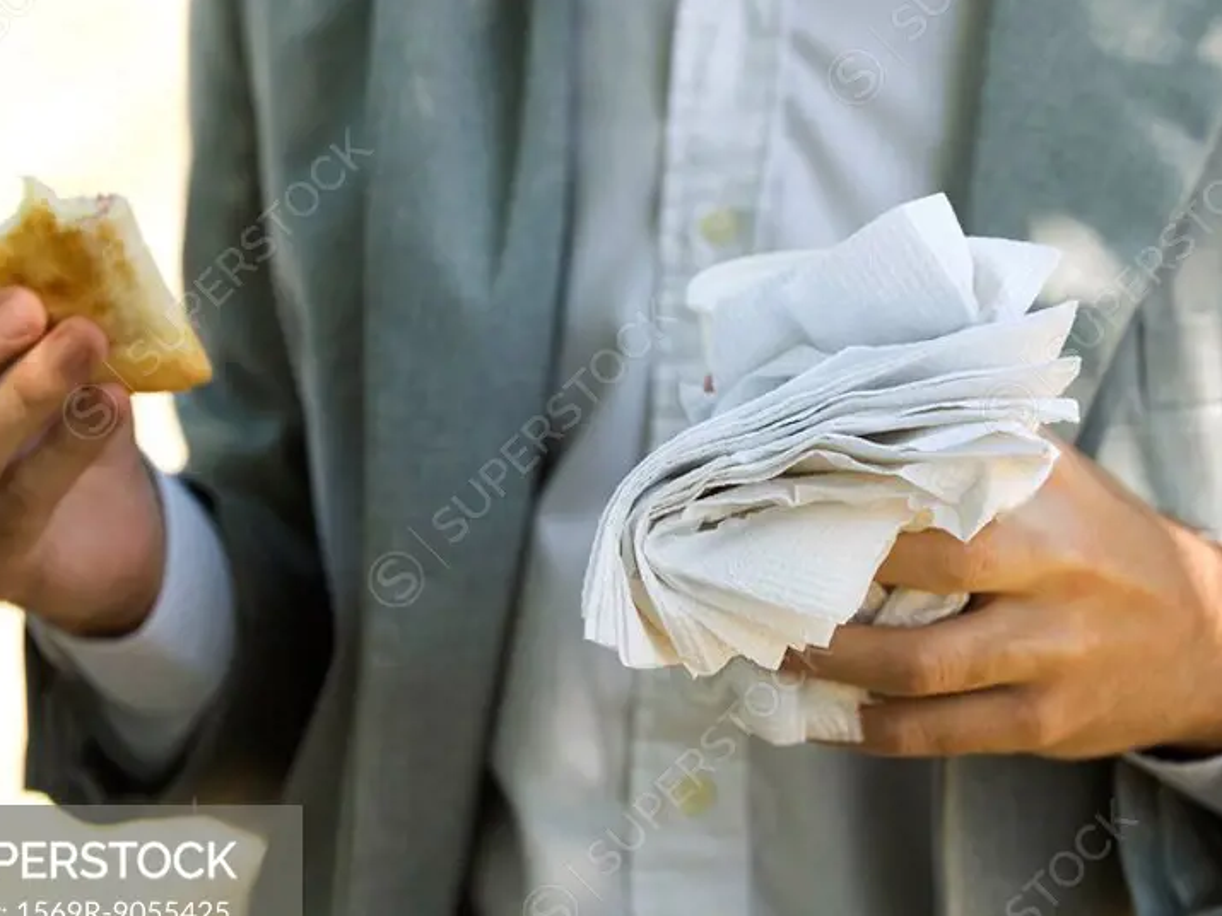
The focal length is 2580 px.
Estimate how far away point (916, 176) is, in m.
0.892
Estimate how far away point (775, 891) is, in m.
0.890
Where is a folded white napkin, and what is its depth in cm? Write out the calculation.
Location: (831, 452)
Edges: (663, 662), (1005, 243)
Apparent size = √((1005 − 663)² + (662 − 243)²) = 541 px
Actual size ≈ 15.9 cm
Depth = focal length × actual size / apparent size = 2580 × 15.9 / 541 = 75.8 cm
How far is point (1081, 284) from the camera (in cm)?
84.4
